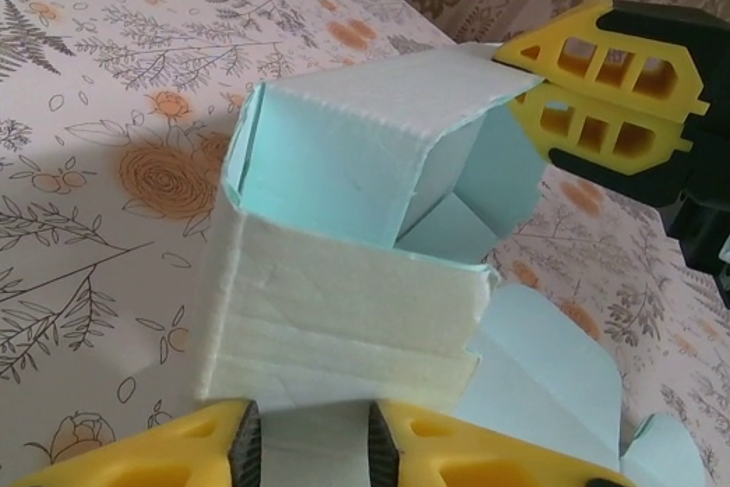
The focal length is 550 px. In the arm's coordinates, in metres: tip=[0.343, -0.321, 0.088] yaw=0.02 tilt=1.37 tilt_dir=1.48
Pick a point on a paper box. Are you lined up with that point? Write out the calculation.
Paper box: pixel (342, 310)
Spot straight below the gripper: (315, 425)
Offset right in the image ≈ -0.009 m, ignoring height (the point only appears right of the landing spot because of the viewpoint)
Offset up in the image ≈ 0.003 m
Image right, in the arm's axes = (cos(yaw), sin(yaw)) = (cos(0.02), sin(0.02)) = (1.000, 0.020)
Image up, in the arm's axes = (-sin(yaw), cos(yaw)) = (-0.020, 1.000)
Move = offset right × image right + offset up × image up = -0.009 × (1.000, 0.020) + 0.003 × (-0.020, 1.000) = (-0.009, 0.003) m
Target = tip + move = (0.343, -0.321) + (-0.009, 0.003) = (0.334, -0.318) m
Length of the move = √((-0.009)² + 0.003²) = 0.009 m
Lined up (within 0.02 m)? 0.009 < 0.02, so yes
